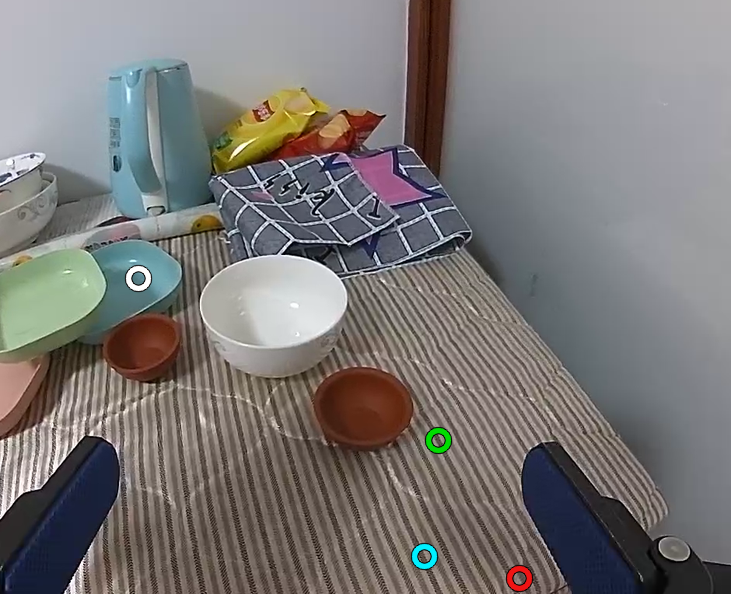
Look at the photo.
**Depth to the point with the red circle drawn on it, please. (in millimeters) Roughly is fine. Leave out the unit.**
268

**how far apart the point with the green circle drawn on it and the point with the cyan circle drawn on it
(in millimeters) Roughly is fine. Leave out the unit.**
96

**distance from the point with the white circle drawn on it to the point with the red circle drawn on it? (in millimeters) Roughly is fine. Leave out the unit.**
461

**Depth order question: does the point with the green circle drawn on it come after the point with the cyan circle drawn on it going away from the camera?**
yep

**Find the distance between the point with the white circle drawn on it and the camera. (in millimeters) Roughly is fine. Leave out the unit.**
481

